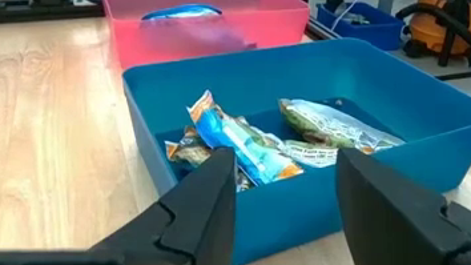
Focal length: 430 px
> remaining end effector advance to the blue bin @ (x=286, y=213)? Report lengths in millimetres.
That'd be 115 millimetres.
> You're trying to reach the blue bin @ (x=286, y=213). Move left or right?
Confirmed: right.
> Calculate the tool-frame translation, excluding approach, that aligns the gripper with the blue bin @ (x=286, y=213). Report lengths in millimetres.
Go 14 millimetres to the right and 101 millimetres down.
